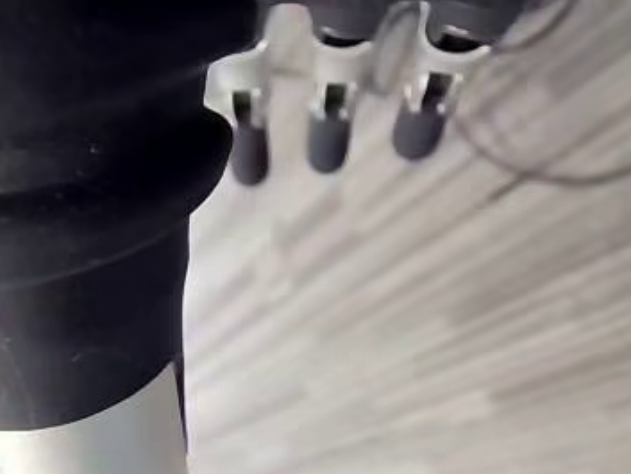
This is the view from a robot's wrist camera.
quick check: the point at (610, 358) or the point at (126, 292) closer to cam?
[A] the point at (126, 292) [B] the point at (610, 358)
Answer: A
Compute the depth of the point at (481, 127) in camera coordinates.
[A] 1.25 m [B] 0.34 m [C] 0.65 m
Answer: C
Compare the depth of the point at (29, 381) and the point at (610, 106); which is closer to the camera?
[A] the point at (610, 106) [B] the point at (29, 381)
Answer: B
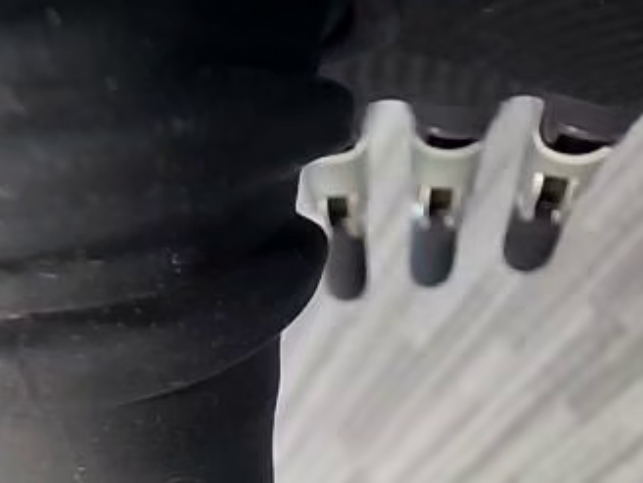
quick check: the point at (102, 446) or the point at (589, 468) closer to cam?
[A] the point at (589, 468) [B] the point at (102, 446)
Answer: B
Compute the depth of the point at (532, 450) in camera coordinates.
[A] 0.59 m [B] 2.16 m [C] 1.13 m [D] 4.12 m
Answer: A
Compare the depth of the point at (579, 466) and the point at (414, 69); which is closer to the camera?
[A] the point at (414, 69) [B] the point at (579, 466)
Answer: A
